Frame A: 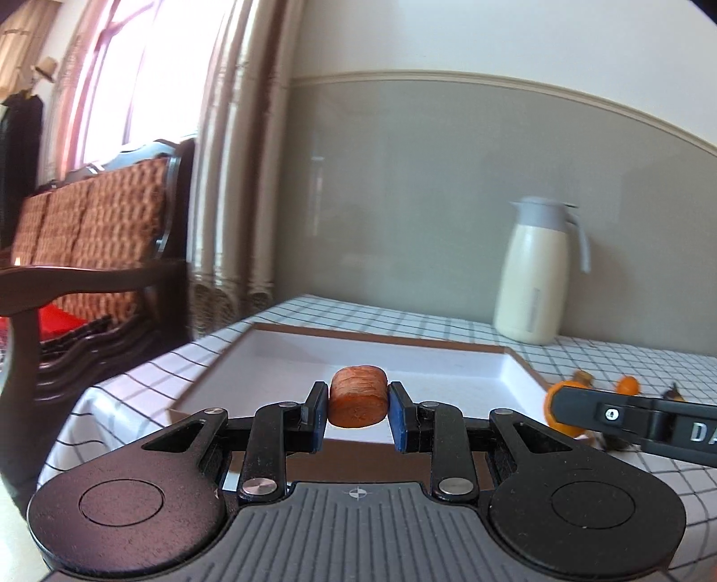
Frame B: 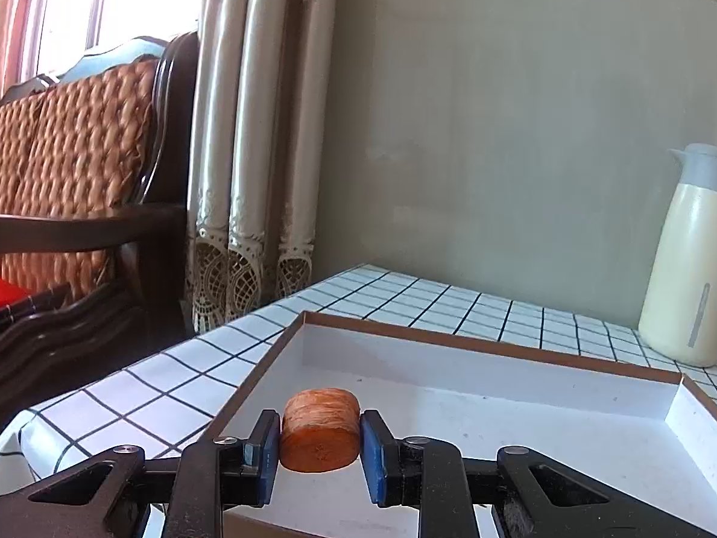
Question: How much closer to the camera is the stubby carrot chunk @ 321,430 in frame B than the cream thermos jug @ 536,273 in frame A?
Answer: 39.8 cm

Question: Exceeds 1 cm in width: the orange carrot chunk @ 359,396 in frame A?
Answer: Yes

